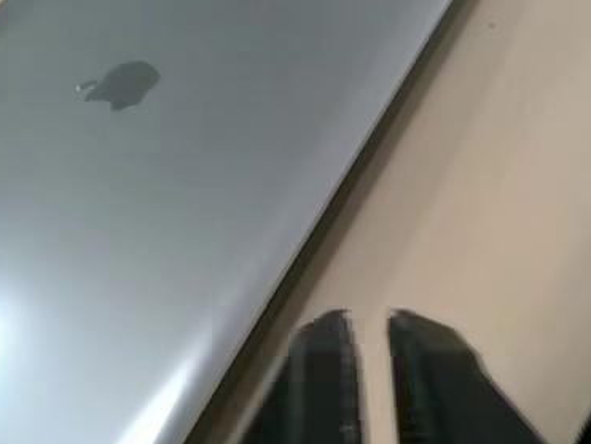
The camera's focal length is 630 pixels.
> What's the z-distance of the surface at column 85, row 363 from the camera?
0.170 metres.
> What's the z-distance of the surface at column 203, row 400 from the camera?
0.162 metres.
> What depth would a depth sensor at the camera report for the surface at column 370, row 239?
0.200 metres.
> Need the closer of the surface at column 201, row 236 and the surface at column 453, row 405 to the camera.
The surface at column 453, row 405.
